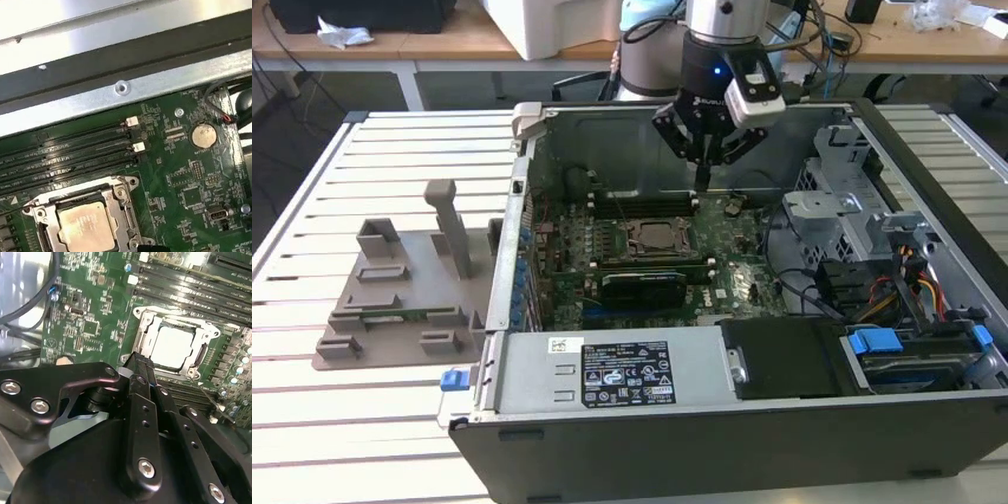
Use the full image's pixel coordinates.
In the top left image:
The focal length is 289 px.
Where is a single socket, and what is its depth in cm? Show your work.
Pixel: (121, 213)
Edge pixels: (39, 241), (133, 216)
Size in pixels = √((133 - 39)² + (241 - 216)²) = 97 px
Real size ≈ 8.3 cm
Depth = focal length · real size / size in pixels = 289 · 8.3 / 97 = 24.7 cm
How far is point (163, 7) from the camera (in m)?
0.259
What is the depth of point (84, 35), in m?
0.263
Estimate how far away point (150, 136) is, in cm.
24.5
